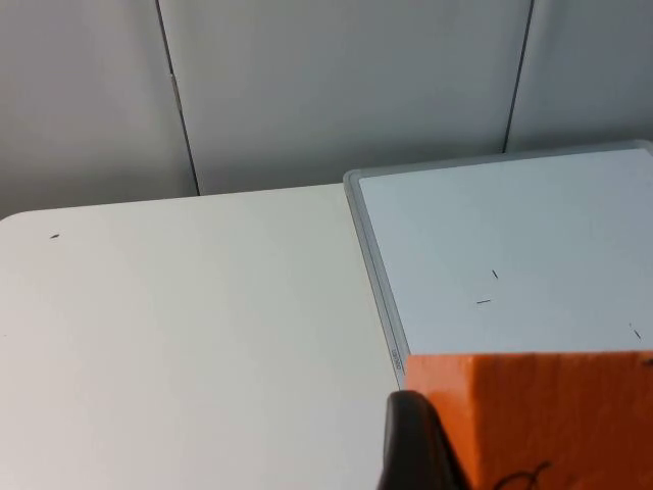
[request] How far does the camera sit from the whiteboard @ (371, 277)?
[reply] That's 64.2 centimetres.
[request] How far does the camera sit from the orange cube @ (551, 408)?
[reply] That's 9.7 centimetres.
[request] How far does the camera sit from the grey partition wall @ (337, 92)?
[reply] That's 74.8 centimetres.
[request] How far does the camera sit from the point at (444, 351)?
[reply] That's 56.6 centimetres.
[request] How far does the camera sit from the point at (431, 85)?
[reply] That's 75.2 centimetres.
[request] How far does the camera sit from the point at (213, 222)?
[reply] That's 72.7 centimetres.
